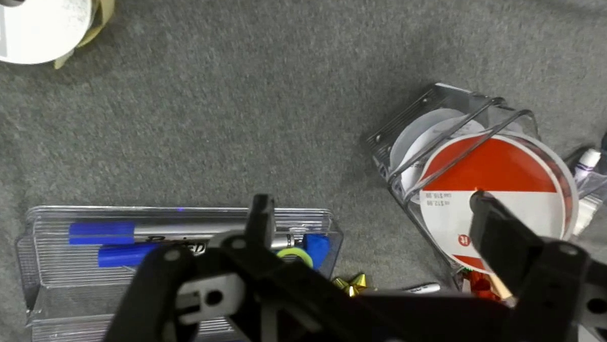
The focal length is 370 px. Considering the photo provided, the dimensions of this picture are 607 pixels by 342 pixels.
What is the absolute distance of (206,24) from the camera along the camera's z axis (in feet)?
0.837

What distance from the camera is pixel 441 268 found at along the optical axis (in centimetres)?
46.6

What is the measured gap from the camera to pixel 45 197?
0.935 feet

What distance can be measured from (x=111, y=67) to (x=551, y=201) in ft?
0.987

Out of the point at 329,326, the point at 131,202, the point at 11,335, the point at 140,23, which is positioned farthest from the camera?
the point at 11,335

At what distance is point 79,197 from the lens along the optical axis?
29.3cm

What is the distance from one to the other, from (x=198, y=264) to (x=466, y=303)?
7.5 cm

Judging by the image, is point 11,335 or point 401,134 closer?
point 401,134

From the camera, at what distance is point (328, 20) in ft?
0.902

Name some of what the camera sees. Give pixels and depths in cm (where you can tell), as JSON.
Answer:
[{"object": "round red-and-white spool", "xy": [504, 180], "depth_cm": 24.8}, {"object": "clear box", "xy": [406, 122]}]

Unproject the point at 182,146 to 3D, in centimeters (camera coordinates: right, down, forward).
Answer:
(-9.6, -1.9, 29.4)

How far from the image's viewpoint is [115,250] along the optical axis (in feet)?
0.975

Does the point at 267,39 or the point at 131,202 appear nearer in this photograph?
the point at 267,39

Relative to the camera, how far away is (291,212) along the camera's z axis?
1.166ft

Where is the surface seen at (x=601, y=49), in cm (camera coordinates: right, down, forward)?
(28.6, -11.7, 35.5)

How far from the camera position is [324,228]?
0.372m

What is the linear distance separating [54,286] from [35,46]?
7.77 inches

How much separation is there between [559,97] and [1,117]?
18.76 inches
